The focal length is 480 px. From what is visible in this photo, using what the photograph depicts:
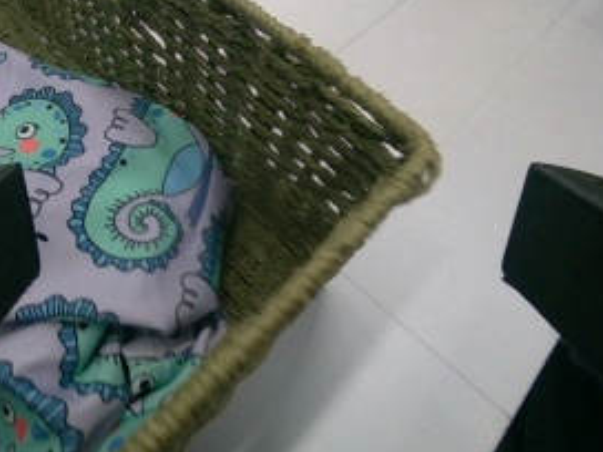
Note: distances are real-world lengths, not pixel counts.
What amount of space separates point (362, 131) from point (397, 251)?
4.69 inches

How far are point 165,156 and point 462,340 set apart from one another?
168 millimetres

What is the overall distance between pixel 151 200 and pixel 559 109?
289 mm

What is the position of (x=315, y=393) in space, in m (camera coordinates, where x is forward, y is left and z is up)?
(0.218, -0.006, -0.075)

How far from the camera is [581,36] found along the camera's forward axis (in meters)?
0.391

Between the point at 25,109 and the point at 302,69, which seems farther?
the point at 25,109

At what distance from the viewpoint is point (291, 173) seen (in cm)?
19.6

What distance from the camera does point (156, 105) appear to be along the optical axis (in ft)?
0.733

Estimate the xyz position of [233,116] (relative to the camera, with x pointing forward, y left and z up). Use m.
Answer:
(0.197, 0.028, 0.046)

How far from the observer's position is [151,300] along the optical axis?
0.160m

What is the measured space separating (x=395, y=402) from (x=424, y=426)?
1.6 centimetres

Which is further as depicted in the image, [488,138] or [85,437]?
[488,138]

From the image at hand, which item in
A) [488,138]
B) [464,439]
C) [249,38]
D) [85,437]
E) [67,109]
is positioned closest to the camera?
[85,437]

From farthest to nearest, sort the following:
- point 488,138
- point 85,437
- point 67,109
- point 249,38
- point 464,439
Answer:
point 488,138
point 464,439
point 67,109
point 249,38
point 85,437

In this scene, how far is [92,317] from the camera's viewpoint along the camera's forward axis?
0.151 meters

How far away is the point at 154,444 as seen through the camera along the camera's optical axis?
9.3 cm

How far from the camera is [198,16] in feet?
0.569

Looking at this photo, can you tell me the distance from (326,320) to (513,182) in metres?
0.150

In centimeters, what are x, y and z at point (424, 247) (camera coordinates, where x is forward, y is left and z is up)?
(26.8, -6.4, -1.1)

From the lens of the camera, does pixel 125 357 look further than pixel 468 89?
No

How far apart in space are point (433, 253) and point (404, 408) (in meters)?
0.083

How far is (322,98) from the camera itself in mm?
159

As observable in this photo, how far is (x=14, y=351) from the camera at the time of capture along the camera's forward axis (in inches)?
5.57
